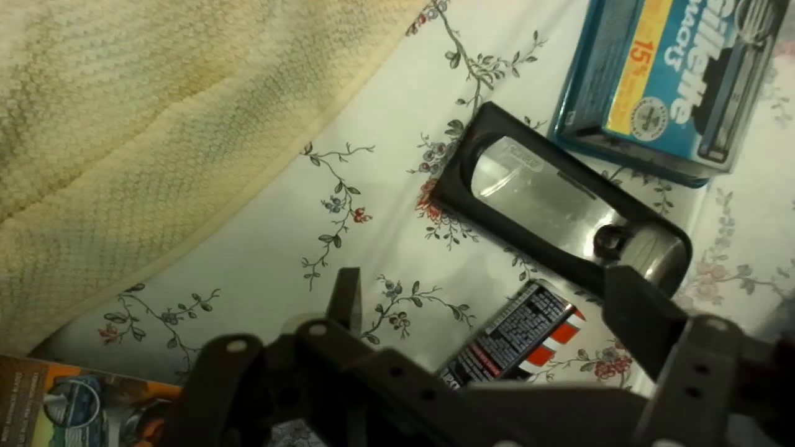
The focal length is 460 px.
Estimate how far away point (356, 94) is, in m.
0.225
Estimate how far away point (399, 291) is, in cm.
24.7
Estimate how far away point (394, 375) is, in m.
0.090
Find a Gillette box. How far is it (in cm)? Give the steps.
Position in the image: (664, 92)
Edges: (578, 42), (756, 100)
Size in pixels = √((756 − 578)² + (100 − 42)²) = 187 px
Real size ≈ 9.3 cm
Distance = focal length × real size / size in pixels = 460 × 9.3 / 187 = 22.9 cm
